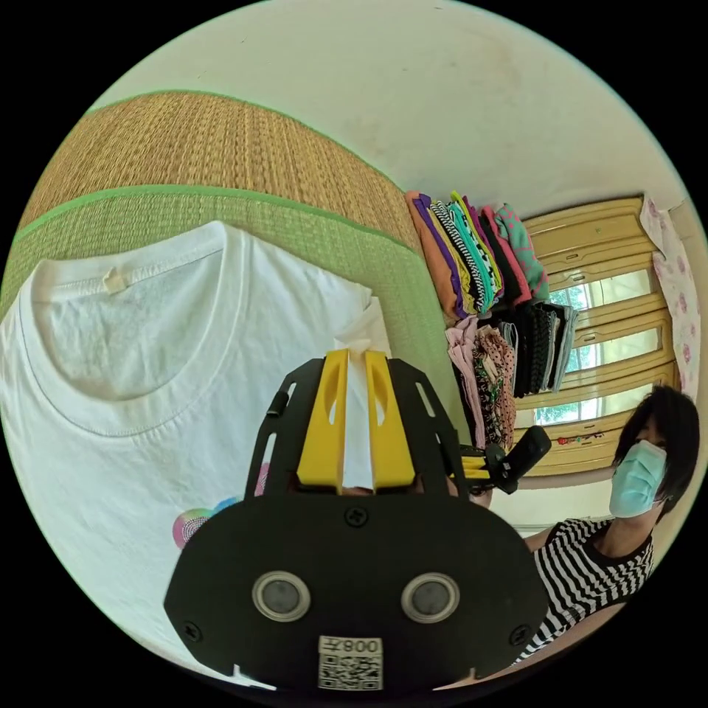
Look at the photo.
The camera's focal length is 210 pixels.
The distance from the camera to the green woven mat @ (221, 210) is 0.152 m.
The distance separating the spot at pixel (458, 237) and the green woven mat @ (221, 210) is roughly 0.589 m.
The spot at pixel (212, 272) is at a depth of 0.142 m.
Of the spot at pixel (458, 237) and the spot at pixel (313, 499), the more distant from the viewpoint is the spot at pixel (458, 237).
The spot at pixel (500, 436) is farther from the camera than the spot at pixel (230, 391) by 0.408 m.
